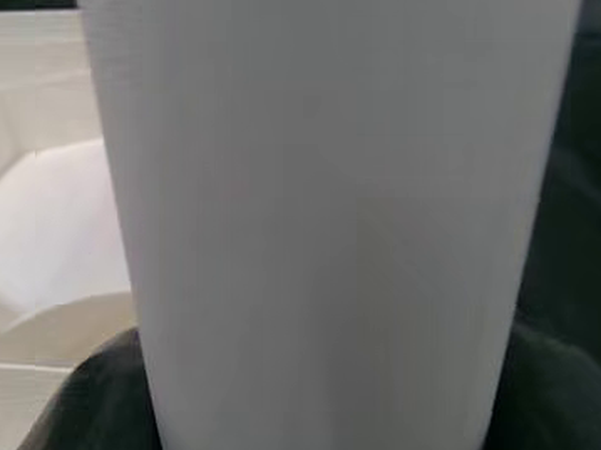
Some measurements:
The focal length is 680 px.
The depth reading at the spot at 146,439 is 6.3 cm.
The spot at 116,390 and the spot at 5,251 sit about 16.9 cm from each other.
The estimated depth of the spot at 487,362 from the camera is 6.1 cm.
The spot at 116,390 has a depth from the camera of 6.5 cm.
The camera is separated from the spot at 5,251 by 21.4 cm.
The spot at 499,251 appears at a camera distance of 5.7 cm.
